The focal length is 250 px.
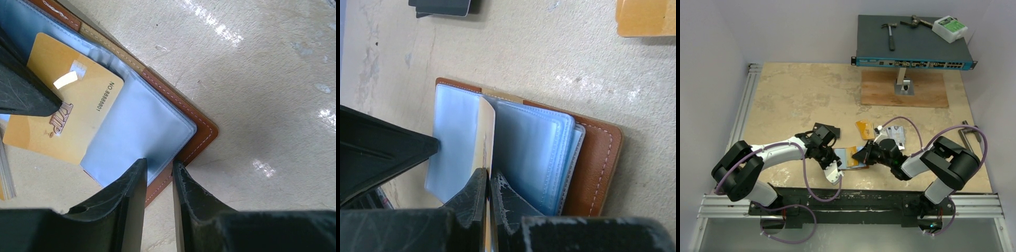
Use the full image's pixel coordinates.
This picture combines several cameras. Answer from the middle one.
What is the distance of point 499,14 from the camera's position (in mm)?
168

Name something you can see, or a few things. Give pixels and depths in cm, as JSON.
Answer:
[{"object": "card holder", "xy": [595, 157], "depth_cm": 11.2}]

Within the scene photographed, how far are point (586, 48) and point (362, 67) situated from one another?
39.2 cm

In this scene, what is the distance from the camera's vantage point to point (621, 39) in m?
0.113

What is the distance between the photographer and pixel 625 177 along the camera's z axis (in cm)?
11.1

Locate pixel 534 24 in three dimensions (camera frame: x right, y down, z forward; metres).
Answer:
(0.015, -0.059, 0.148)

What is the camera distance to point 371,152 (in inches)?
6.69

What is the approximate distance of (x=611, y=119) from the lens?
0.116m

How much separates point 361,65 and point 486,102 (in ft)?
1.157

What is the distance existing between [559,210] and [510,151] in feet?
0.131

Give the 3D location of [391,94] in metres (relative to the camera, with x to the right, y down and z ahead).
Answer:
(-0.146, -0.039, 0.304)

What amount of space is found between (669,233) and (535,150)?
6.4 cm

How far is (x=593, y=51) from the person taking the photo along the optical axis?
4.80 inches

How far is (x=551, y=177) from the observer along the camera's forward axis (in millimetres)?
120

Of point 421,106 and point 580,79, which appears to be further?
point 421,106

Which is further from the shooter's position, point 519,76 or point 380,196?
point 380,196

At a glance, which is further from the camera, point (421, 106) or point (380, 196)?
point (380, 196)

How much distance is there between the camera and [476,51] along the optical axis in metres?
0.186
